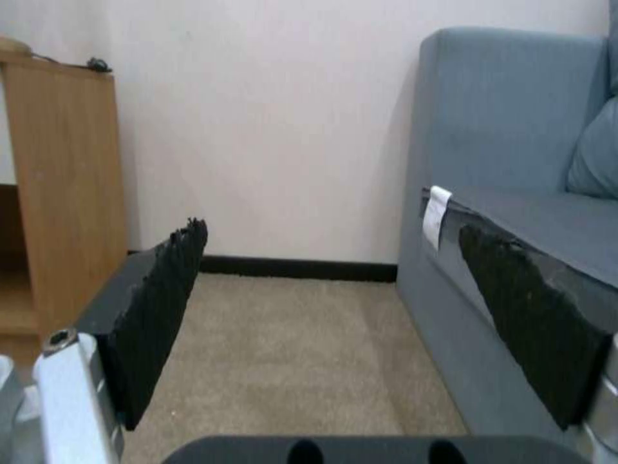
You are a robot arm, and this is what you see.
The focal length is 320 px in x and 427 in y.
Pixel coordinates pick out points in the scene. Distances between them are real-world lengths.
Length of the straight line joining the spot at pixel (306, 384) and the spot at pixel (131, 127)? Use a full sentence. Going straight from the spot at pixel (306, 384) to the spot at pixel (131, 127) covers 75.2 cm.
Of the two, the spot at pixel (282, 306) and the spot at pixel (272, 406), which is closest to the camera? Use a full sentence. From the camera's viewpoint, the closer of the spot at pixel (282, 306) and the spot at pixel (272, 406) is the spot at pixel (272, 406).
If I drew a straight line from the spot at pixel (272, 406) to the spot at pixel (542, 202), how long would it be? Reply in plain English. Straight-line distance, the spot at pixel (272, 406) to the spot at pixel (542, 202): 61.8 cm.
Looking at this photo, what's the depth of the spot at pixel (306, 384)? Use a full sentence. Seen from the camera, the spot at pixel (306, 384) lies at a depth of 64.2 cm.
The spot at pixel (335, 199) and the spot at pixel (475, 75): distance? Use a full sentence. A string stretched from the spot at pixel (335, 199) to the spot at pixel (475, 75) would measure 44.9 cm.
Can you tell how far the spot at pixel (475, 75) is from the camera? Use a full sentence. Relative to the camera, the spot at pixel (475, 75) sits at a depth of 78.4 cm.
